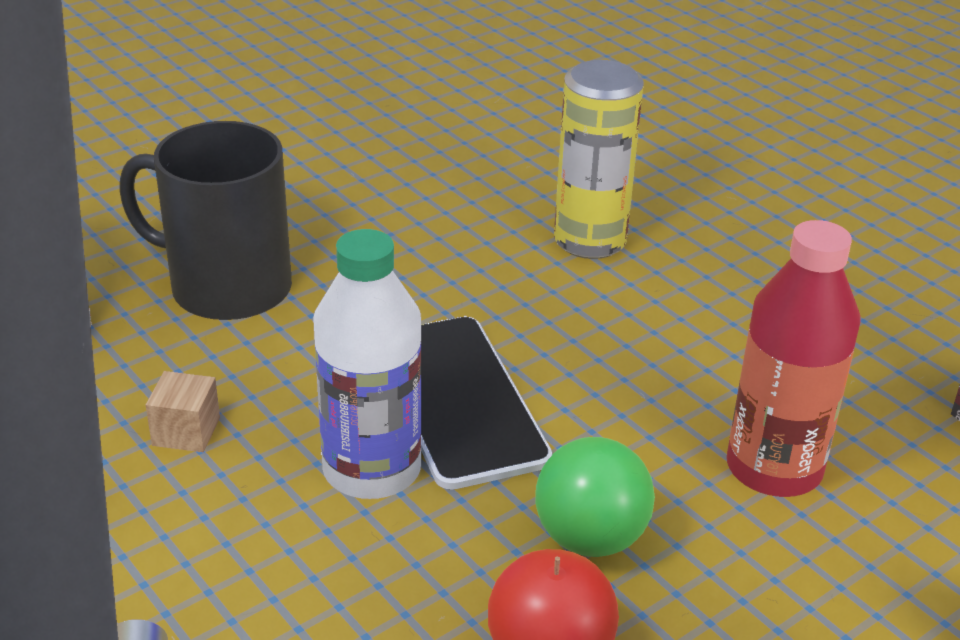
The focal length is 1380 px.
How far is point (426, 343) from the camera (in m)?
0.89
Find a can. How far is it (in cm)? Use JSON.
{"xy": [597, 157], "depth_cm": 93.4}
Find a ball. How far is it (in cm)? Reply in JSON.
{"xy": [594, 496], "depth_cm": 71.9}
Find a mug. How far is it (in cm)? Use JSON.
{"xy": [219, 220], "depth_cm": 87.4}
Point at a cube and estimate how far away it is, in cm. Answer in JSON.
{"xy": [183, 411], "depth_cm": 80.1}
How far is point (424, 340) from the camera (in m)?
0.90
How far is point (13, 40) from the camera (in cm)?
28.3
